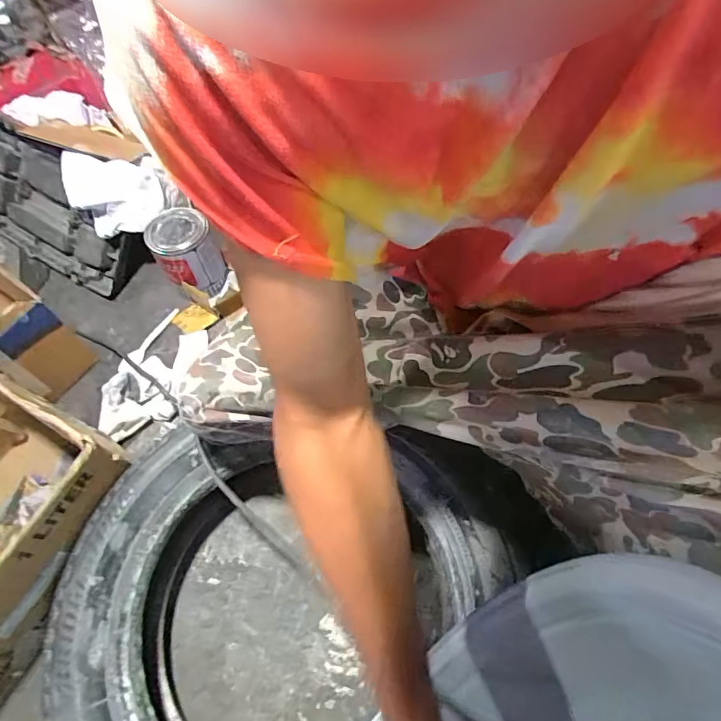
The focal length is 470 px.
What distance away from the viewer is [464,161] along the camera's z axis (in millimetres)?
224

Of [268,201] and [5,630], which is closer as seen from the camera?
[268,201]

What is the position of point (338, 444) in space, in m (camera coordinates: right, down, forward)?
(-0.016, 0.061, 0.340)

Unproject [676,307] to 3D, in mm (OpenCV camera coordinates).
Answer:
(240, -40, 356)

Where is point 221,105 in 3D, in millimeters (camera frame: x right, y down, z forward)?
(-60, -110, 203)

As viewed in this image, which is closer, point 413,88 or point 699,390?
point 413,88

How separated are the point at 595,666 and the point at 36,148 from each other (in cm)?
112.2

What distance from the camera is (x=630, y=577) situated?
0.340m

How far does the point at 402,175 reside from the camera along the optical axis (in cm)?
24.3

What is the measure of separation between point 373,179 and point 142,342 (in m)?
0.696

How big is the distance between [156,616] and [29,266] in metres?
0.698

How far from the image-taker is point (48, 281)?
2.858 ft

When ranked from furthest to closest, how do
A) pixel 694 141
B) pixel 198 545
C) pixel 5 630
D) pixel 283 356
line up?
1. pixel 198 545
2. pixel 5 630
3. pixel 283 356
4. pixel 694 141

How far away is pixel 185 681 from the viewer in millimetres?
589

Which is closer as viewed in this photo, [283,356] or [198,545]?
[283,356]

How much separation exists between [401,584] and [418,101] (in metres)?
0.304

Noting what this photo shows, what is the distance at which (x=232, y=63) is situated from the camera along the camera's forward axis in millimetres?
192

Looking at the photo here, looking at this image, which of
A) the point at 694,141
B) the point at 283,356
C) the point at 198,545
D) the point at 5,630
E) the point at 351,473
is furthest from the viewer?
the point at 198,545

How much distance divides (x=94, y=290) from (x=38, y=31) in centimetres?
78.8

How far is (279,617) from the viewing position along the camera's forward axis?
2.026ft

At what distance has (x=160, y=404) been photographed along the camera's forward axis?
0.750m

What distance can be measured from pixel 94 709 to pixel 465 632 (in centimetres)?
37.6

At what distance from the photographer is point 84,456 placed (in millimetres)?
532
